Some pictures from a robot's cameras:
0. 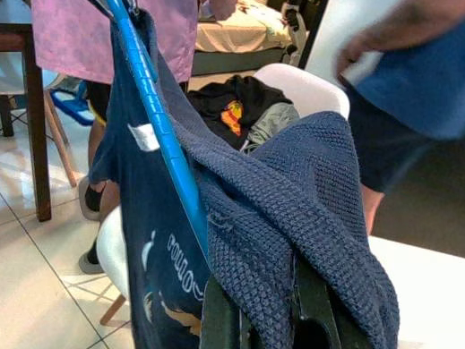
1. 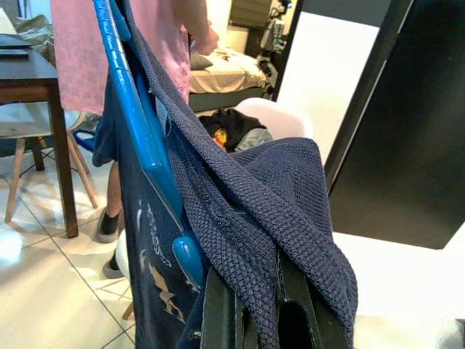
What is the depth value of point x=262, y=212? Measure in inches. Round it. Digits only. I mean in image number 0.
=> 3
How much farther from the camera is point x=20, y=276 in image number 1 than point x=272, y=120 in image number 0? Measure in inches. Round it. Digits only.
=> 11
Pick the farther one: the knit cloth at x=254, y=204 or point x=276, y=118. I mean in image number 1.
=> point x=276, y=118
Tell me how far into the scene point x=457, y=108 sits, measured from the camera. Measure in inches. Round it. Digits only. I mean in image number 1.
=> 42
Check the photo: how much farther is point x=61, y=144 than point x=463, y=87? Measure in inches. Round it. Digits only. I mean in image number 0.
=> 25
